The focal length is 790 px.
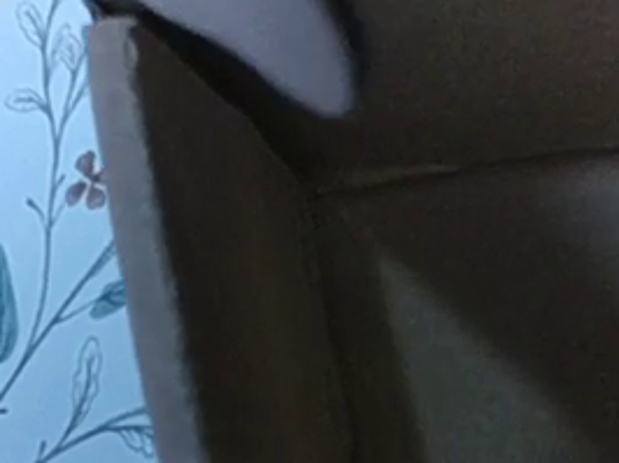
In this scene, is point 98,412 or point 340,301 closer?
point 340,301

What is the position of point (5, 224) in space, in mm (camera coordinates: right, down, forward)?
(-70, -3, 175)

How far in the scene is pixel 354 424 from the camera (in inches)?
4.73

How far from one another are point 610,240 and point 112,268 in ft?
0.316

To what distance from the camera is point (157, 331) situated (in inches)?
2.57

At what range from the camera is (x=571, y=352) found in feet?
0.364

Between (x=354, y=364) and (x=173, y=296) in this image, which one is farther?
(x=354, y=364)

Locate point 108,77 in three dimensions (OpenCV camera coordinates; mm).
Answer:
(-18, -14, 68)

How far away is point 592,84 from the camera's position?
0.102m

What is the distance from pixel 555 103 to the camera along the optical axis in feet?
0.347

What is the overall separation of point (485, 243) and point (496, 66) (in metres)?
0.031

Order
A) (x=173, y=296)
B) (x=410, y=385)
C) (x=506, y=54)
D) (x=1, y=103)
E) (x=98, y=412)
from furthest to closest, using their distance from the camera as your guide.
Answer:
(x=1, y=103) > (x=98, y=412) > (x=410, y=385) > (x=506, y=54) > (x=173, y=296)

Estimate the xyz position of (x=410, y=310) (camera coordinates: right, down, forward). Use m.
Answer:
(0.016, 0.012, 0.121)

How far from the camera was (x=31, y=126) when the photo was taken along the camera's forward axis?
0.589ft

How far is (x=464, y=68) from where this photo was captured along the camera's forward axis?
9.9 cm

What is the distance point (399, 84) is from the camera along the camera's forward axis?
103mm

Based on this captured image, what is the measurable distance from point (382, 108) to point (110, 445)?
8.6 centimetres

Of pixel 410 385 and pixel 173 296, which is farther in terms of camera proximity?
pixel 410 385

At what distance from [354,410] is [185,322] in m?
0.060

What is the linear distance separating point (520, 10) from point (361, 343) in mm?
57

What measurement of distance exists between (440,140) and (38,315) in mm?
96

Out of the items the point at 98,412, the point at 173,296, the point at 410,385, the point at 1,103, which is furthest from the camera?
the point at 1,103

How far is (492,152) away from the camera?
118mm
